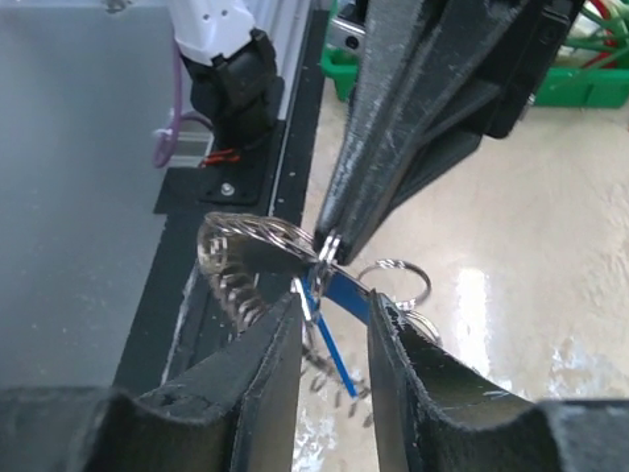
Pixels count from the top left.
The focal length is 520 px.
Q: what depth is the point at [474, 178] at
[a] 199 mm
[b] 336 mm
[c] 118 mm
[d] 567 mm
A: d
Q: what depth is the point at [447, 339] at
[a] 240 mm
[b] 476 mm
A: b
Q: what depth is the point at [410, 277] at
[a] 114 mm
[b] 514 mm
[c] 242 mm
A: b
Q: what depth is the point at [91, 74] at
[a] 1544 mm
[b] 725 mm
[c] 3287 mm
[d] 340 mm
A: b
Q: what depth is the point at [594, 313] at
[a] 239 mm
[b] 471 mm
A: b
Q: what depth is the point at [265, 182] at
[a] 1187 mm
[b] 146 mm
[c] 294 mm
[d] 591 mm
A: d
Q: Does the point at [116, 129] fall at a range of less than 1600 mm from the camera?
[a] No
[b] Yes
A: b
